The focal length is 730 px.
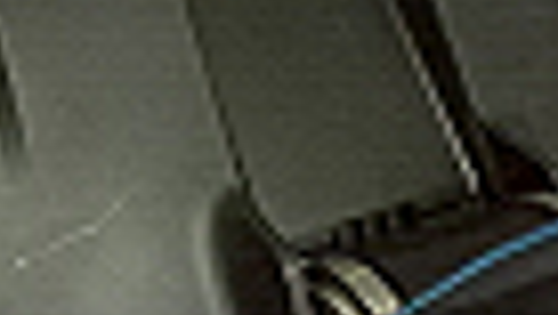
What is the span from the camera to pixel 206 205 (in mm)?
448

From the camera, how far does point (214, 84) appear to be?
506mm

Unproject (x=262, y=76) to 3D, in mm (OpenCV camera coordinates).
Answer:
(-12, -58, 521)

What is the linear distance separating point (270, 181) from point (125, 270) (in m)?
0.12

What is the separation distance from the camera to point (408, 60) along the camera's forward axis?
0.57 meters

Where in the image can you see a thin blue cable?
[432,294]

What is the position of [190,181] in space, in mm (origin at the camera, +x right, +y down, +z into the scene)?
(-55, 15, 449)

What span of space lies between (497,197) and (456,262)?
14.9cm

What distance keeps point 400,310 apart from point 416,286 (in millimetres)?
25

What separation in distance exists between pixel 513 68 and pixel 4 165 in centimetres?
37.2

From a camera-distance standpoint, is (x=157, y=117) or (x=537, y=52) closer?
(x=157, y=117)

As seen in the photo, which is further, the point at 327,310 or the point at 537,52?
the point at 537,52

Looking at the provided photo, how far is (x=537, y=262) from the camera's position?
412 mm

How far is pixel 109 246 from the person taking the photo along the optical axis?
0.43 meters

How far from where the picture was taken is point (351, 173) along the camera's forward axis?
1.714ft

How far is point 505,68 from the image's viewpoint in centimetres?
56.0

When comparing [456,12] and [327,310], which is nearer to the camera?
[327,310]

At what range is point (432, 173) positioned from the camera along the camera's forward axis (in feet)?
1.79
